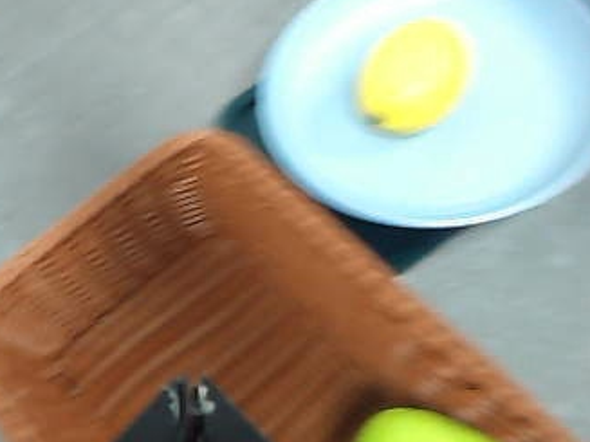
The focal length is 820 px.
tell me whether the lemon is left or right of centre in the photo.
right
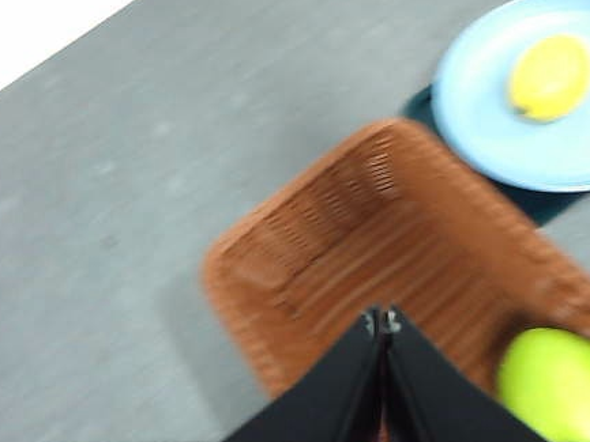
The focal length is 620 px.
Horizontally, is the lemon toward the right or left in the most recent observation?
right
